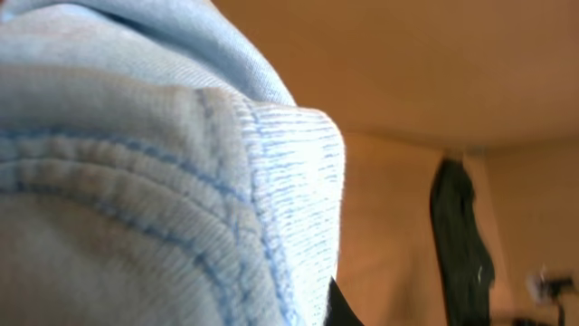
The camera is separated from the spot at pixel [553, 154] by 831 millimeters.
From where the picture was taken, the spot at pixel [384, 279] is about 546 millimeters away.
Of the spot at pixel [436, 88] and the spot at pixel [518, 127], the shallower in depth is the spot at pixel [436, 88].
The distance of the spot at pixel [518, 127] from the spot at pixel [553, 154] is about 361 millimeters.
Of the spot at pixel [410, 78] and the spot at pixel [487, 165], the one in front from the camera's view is the spot at pixel [410, 78].
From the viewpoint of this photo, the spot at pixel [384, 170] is 620 millimeters away.
